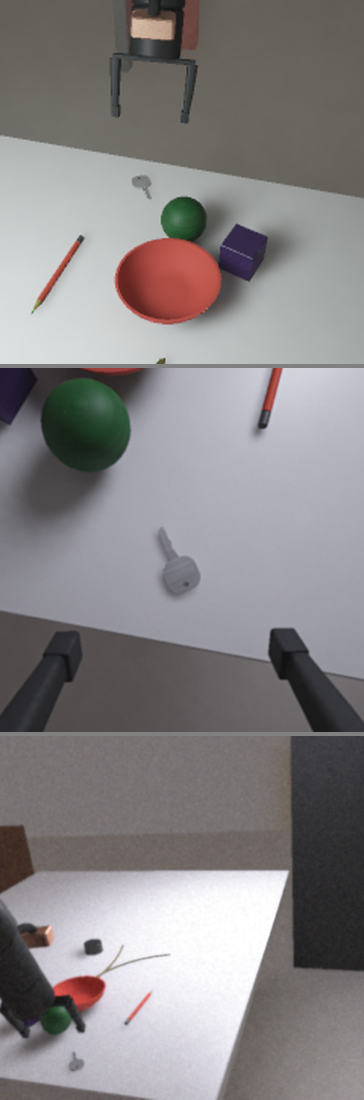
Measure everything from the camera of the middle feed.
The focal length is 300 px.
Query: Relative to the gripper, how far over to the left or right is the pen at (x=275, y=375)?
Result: right 7.7cm
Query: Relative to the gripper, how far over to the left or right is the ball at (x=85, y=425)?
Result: left 5.0cm
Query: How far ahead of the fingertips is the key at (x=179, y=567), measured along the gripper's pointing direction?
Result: 9.2cm
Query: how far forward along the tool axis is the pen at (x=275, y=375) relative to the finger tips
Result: 14.9cm
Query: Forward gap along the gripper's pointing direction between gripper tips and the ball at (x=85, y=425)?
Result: 7.4cm
